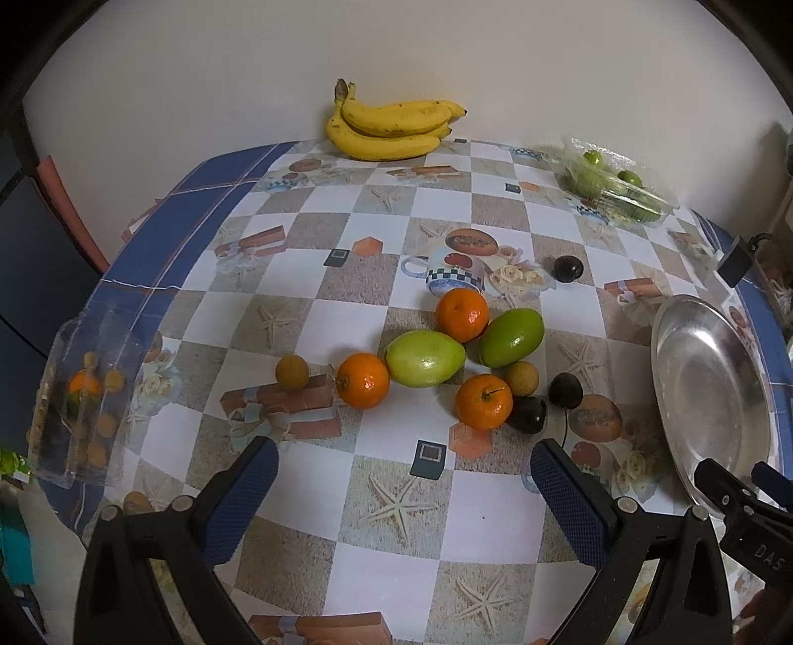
If the photo were mistakenly rotated 180 degrees and then flipped top-to-bottom, which side of centre would the small tan fruit located at <521, 377> be on, left or right?
left

When the green mango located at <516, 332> is dragged toward the photo's centre, which side of it leads, right or left?
left

Measuring x from the photo's centre, increasing to the right, is the green mango's horizontal error positive or negative?
positive

